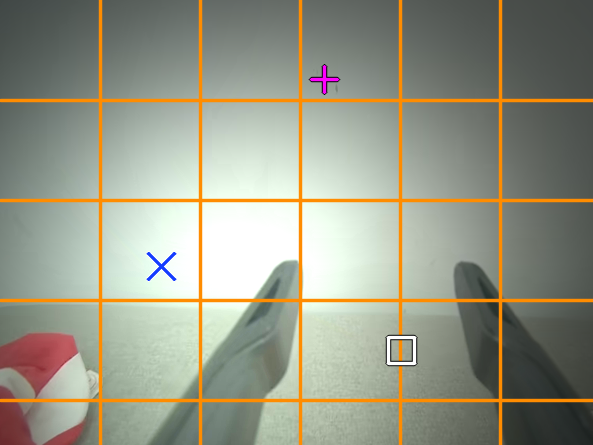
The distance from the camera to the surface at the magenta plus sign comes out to 51.9 cm.
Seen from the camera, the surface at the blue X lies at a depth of 60.0 cm.
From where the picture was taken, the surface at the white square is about 36.7 cm away.
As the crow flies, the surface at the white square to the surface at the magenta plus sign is 35.9 cm.
